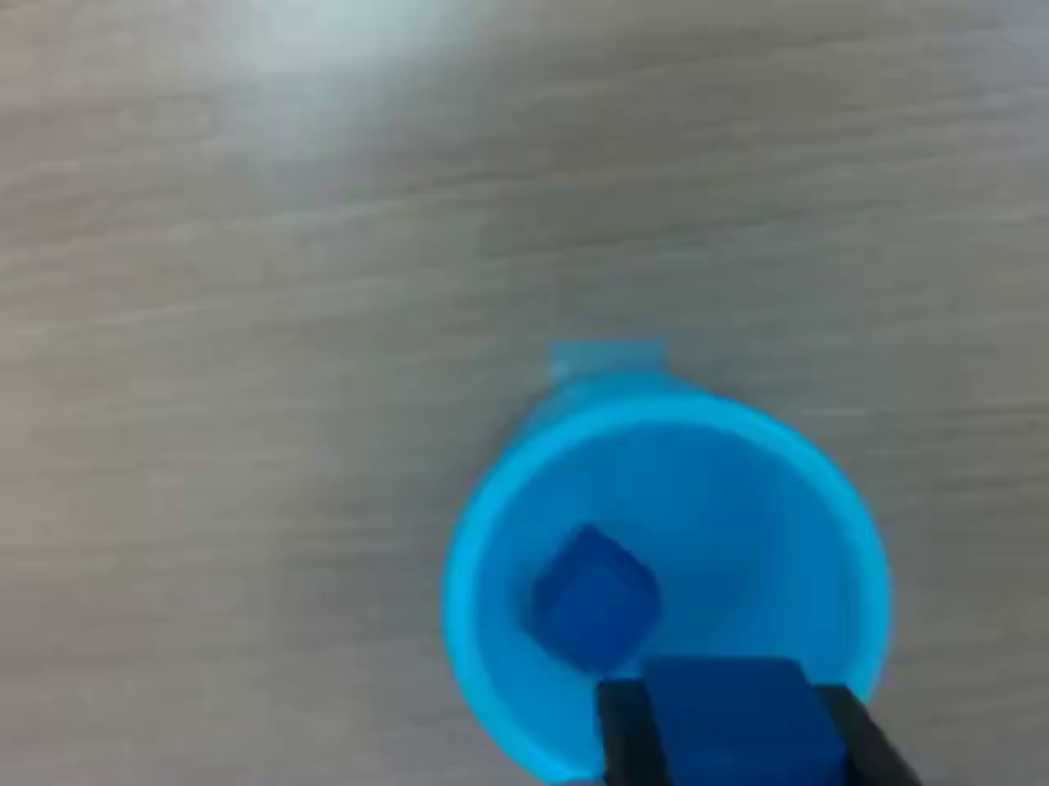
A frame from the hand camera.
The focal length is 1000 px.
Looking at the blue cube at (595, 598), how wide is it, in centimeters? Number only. 3.3
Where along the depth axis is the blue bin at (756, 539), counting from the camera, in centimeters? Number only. 28.1
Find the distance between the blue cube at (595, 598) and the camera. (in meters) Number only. 0.268
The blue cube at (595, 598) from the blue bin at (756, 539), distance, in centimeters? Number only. 5.0
